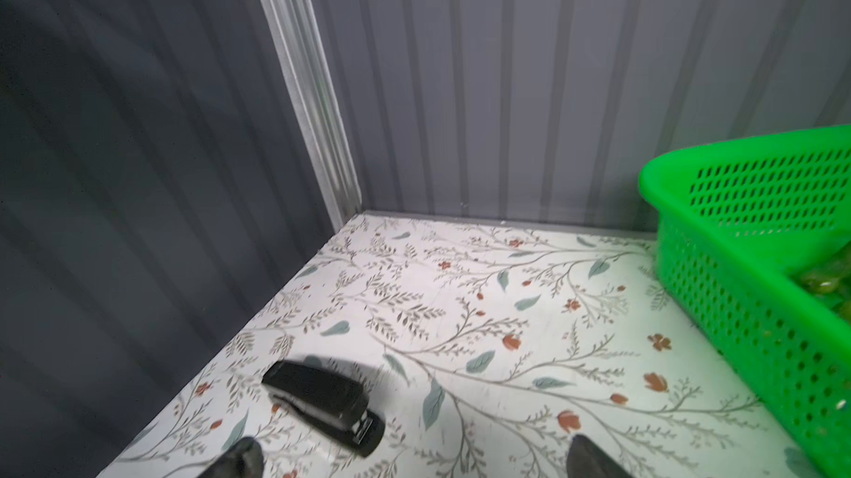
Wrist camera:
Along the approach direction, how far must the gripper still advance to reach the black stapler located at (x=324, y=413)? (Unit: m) About 0.086 m, forward only.
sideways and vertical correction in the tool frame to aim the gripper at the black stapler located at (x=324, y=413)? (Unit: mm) Move 57 mm to the left and 85 mm down.
